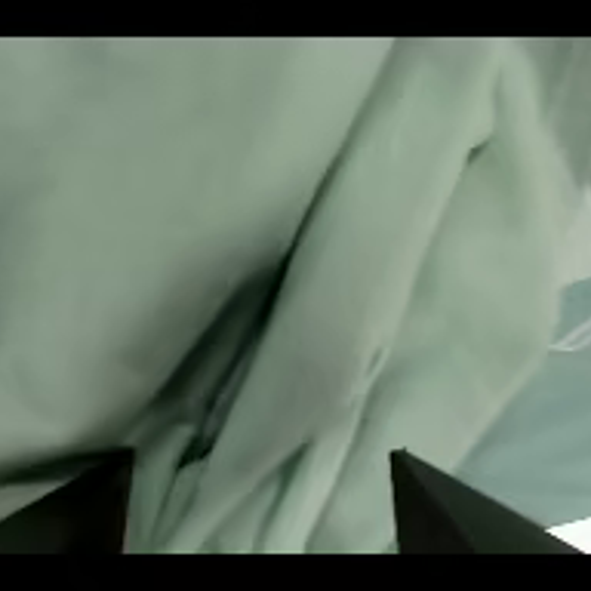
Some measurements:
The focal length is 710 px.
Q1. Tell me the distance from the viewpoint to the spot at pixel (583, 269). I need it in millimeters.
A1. About 266 mm

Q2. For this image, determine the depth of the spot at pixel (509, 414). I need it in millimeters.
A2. About 274 mm

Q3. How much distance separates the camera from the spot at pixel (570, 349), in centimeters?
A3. About 27.1 cm

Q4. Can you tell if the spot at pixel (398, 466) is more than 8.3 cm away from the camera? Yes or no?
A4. Yes

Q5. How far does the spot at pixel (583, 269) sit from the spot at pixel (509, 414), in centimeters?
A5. About 6.0 cm

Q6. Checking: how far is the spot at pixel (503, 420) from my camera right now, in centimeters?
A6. About 27.4 cm

